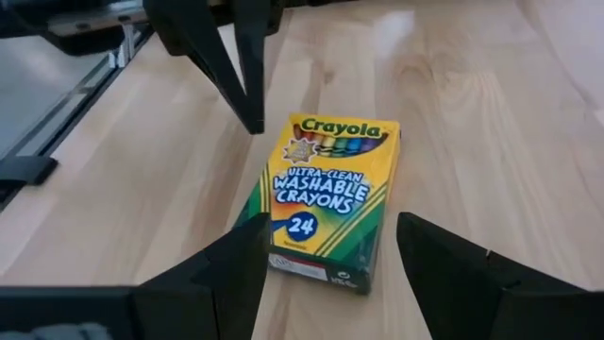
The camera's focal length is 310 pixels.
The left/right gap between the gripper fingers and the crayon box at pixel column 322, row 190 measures 1 mm to the left.
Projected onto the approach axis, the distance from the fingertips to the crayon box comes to 55 mm.
